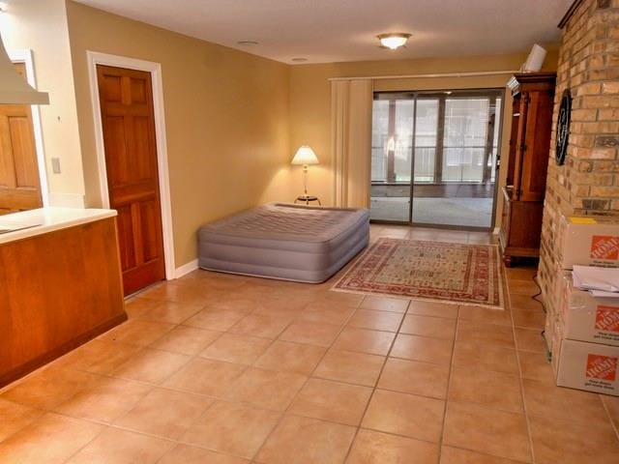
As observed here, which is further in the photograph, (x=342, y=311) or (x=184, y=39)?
(x=184, y=39)

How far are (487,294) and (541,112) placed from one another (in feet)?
6.11

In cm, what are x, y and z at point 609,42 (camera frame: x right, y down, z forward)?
(180, -114, 280)

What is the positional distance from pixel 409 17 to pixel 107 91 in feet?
8.37

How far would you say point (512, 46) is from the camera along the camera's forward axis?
5.43 m

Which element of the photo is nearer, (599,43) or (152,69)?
(599,43)

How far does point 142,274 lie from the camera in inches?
168

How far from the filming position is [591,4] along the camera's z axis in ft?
9.72

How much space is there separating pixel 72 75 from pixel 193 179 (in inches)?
64.8

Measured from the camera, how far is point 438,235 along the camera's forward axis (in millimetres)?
6426

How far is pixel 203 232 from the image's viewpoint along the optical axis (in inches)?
188

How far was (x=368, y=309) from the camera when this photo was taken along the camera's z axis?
3812mm

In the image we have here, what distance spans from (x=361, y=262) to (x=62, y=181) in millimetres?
2988

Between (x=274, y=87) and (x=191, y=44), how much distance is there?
2.03 meters

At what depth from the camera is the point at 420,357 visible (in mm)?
3031

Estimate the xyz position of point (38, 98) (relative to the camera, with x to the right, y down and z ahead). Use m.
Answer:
(-1.68, -0.83, 2.89)

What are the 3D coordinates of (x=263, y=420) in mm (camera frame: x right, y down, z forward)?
(-234, 964, 2377)

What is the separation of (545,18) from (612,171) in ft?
6.02

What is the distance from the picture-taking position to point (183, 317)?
12.1 ft

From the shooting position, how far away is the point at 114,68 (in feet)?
12.3

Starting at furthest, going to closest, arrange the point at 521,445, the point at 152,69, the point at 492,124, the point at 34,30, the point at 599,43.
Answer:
the point at 492,124
the point at 152,69
the point at 34,30
the point at 599,43
the point at 521,445

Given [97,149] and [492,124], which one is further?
[492,124]

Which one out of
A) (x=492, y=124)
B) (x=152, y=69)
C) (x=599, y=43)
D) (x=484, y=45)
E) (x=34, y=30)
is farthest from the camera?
(x=492, y=124)
